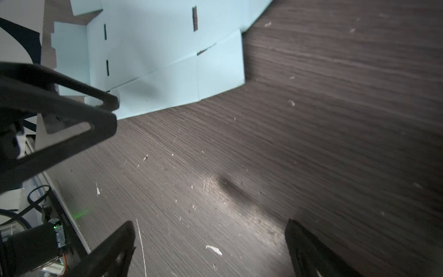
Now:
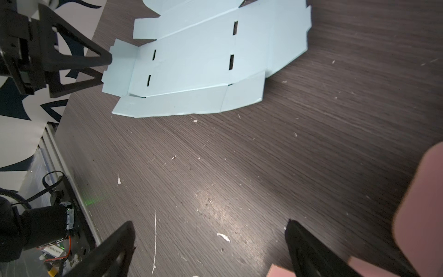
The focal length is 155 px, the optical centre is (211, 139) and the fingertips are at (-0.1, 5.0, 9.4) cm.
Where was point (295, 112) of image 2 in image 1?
[288, 69]
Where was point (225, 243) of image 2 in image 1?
[217, 257]
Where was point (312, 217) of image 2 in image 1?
[328, 221]
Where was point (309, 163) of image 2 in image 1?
[315, 143]
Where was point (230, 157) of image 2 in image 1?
[208, 148]
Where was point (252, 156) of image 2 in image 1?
[235, 144]
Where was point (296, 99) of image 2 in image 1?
[288, 47]
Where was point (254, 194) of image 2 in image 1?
[244, 194]
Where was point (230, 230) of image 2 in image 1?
[220, 241]
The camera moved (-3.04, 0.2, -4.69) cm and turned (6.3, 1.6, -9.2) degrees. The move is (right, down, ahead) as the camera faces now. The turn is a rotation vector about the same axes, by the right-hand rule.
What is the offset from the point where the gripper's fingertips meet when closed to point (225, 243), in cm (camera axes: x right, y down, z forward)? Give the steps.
Same point in image 1: (217, 257)
Lens distortion: small
Without the rotation = (217, 257) rotated by (-6.3, -1.6, 9.2) degrees = (191, 286)
Shift in y = 286 - 243 = 43 px
Pixels from centre = 286 - 139 = 147 px
Depth = (focal length * move down - pixels from centre * move ahead) / shift = (155 * 0.2 - 147 * (-4.69)) / 43 = (31 - (-689.43)) / 43 = 720.43 / 43 = 16.8 cm
Right of the camera ~ 1.6 cm
Down from the camera ~ 10.6 cm
Offset = (right, down, depth) - fingertips = (1.6, 10.6, 16.8) - (-0.1, 5.0, 9.4) = (1.7, 5.6, 7.4) cm
Between the fingers? no
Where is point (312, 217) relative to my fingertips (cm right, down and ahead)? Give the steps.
Same point in image 1: (328, 221)
Lens distortion: small
Without the rotation = (328, 221) rotated by (-6.3, -1.6, 9.2) degrees = (313, 261)
Shift in y = 261 - 217 = 44 px
Pixels from centre = 261 - 139 = 122 px
Depth = (focal length * move down - pixels from centre * move ahead) / shift = (155 * 0.2 - 122 * (-4.69)) / 44 = (31 - (-572.18)) / 44 = 603.18 / 44 = 13.7 cm
Right of the camera ~ 9.0 cm
Down from the camera ~ 6.4 cm
Offset = (right, down, depth) - fingertips = (9.0, 6.4, 13.7) - (-0.1, 5.0, 9.4) = (9.1, 1.4, 4.3) cm
Between the fingers? no
